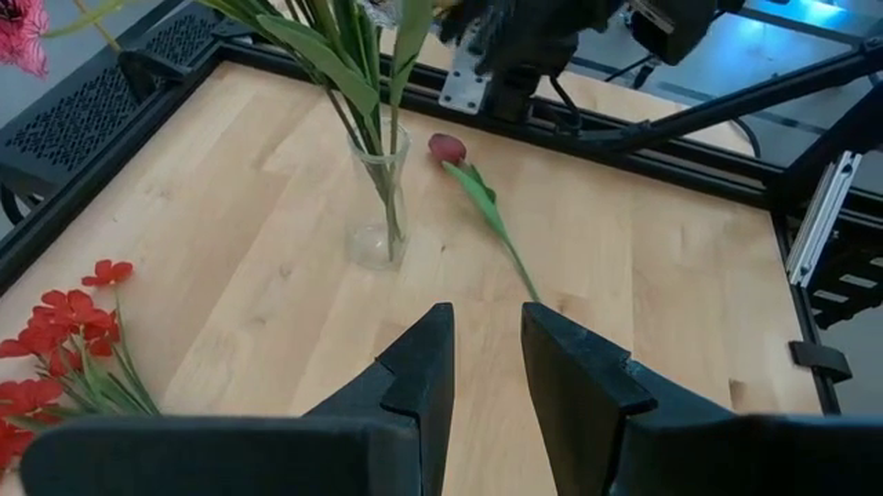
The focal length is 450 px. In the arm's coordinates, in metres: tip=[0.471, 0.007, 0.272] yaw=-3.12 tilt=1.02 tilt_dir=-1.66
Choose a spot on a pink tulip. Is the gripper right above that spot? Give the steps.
Pink tulip: at (444, 146)
Where the gripper would land: below the picture
Error right in the picture ≈ 0.030 m
Error up in the picture ≈ 0.352 m
Picture right, in the arm's axes = (cos(yaw), sin(yaw)) = (cos(-3.12), sin(-3.12)) = (-1.000, -0.022)
Picture up, in the arm's axes = (-sin(yaw), cos(yaw)) = (0.022, -1.000)
Move = error right · picture right + error up · picture up = 0.030 · (-1.000, -0.022) + 0.352 · (0.022, -1.000) = (-0.022, -0.353) m
Goal = tip + move = (0.471, 0.007) + (-0.022, -0.353) = (0.449, -0.346) m
Distance to move = √((-0.022)² + (-0.353)²) = 0.354 m
Lined up (within 0.02 m)? 0.354 ≥ 0.02, so no
